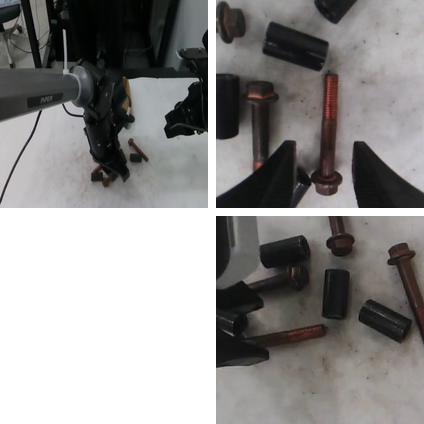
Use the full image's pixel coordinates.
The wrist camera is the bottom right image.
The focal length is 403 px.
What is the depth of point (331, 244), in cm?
29.1
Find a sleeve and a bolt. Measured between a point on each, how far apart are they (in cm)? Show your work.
Sleeve: at (384, 320), depth ≈ 27.6 cm
Bolt: at (411, 293), depth ≈ 27.8 cm
Difference across the image ≈ 2.6 cm
Depth difference = 27.8 − 27.6 = 0.2 cm
Total distance = √(difference across the image² + depth difference²) = √(2.6² + 0.2²) = 2.6 cm
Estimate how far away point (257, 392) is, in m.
0.310
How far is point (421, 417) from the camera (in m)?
0.280
